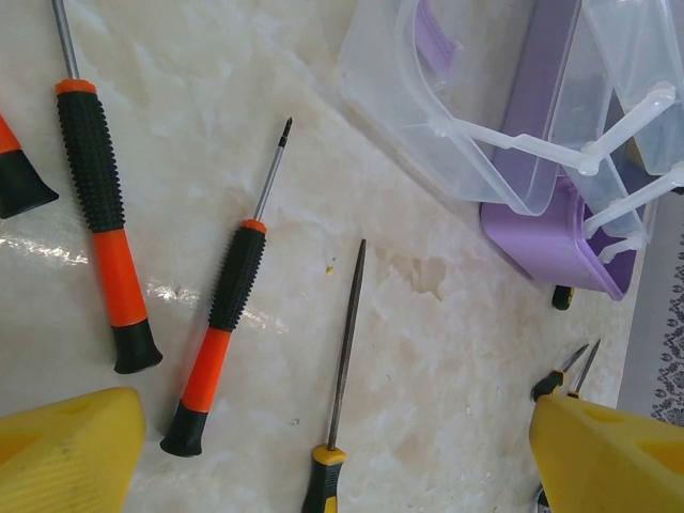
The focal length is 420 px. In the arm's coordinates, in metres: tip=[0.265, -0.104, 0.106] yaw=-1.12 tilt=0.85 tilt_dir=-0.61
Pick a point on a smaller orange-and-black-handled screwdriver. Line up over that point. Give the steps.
Smaller orange-and-black-handled screwdriver: at (25, 191)
Going straight down, the gripper lands at: (164, 335)
Offset right in the picture: about -0.044 m
Offset up in the picture: about 0.051 m
Picture right, in the arm's axes = (cos(yaw), sin(yaw)) = (cos(-1.12), sin(-1.12)) = (0.436, -0.900)
Picture up, in the arm's axes = (-sin(yaw), cos(yaw)) = (0.900, 0.436)
Move = offset right * picture right + offset up * picture up = -0.044 * (0.436, -0.900) + 0.051 * (0.900, 0.436) = (0.027, 0.062) m
New position = tip + move = (0.265, -0.104) + (0.027, 0.062) = (0.292, -0.042) m
Distance to move = sqrt(0.027^2 + 0.062^2) = 0.068 m
Lined up before moving (within 0.02 m)? 0.068 >= 0.02, so no
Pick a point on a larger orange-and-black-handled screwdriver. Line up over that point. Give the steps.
Larger orange-and-black-handled screwdriver: at (81, 112)
Going straight down, the gripper lands at: (164, 335)
Offset right in the picture: about -0.029 m
Offset up in the picture: about 0.076 m
Picture right, in the arm's axes = (cos(yaw), sin(yaw)) = (cos(-1.12), sin(-1.12)) = (0.436, -0.900)
Picture up, in the arm's axes = (-sin(yaw), cos(yaw)) = (0.900, 0.436)
Move = offset right * picture right + offset up * picture up = -0.029 * (0.436, -0.900) + 0.076 * (0.900, 0.436) = (0.056, 0.059) m
New position = tip + move = (0.265, -0.104) + (0.056, 0.059) = (0.321, -0.045) m
Distance to move = sqrt(0.056^2 + 0.059^2) = 0.081 m
Lined up before moving (within 0.02 m)? 0.081 >= 0.02, so no
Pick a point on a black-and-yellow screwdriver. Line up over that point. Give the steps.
Black-and-yellow screwdriver: at (328, 459)
Going straight down, the gripper lands at: (164, 335)
Offset right in the picture: about 0.077 m
Offset up in the picture: about -0.076 m
Picture right, in the arm's axes = (cos(yaw), sin(yaw)) = (cos(-1.12), sin(-1.12)) = (0.436, -0.900)
Picture up, in the arm's axes = (-sin(yaw), cos(yaw)) = (0.900, 0.436)
Move = offset right * picture right + offset up * picture up = 0.077 * (0.436, -0.900) + (-0.076) * (0.900, 0.436) = (-0.035, -0.102) m
New position = tip + move = (0.265, -0.104) + (-0.035, -0.102) = (0.230, -0.206) m
Distance to move = sqrt((-0.035)^2 + (-0.102)^2) = 0.108 m
Lined up before moving (within 0.02 m)? 0.108 >= 0.02, so no
